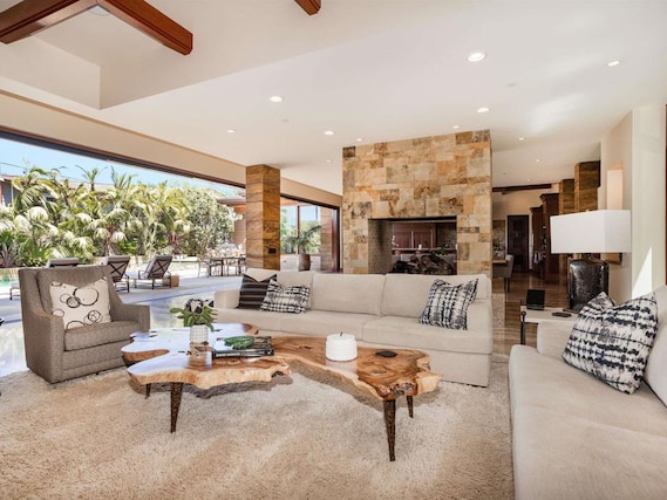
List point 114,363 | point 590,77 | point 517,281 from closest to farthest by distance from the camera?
1. point 114,363
2. point 590,77
3. point 517,281

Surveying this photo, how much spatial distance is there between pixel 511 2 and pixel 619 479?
2805 mm

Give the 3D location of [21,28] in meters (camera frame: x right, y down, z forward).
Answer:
(-2.65, -1.88, 3.11)

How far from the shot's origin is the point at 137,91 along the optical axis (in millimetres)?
4063

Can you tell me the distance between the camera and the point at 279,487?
1.66 m

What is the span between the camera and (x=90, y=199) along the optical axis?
9.39 meters

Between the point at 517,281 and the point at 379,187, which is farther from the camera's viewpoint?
the point at 517,281

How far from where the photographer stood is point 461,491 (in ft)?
5.42

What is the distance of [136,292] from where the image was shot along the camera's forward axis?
340 inches

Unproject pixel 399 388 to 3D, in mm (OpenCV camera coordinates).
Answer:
(309, 654, 1791)

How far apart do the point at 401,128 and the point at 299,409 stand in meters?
4.18

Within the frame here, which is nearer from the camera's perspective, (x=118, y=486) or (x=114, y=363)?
(x=118, y=486)

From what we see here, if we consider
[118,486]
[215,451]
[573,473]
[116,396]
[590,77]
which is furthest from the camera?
[590,77]

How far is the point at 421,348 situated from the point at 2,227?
26.6ft

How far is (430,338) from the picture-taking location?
9.67 ft

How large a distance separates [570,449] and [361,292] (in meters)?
2.54

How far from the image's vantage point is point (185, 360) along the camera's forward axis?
215 centimetres

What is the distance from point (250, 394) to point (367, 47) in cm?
290

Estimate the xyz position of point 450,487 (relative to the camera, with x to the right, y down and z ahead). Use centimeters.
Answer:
(51, 105, 168)

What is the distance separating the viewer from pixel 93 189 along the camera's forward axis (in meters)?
9.85

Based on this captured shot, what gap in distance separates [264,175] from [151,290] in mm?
4120

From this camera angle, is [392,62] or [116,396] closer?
[116,396]

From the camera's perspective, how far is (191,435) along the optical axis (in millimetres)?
2109
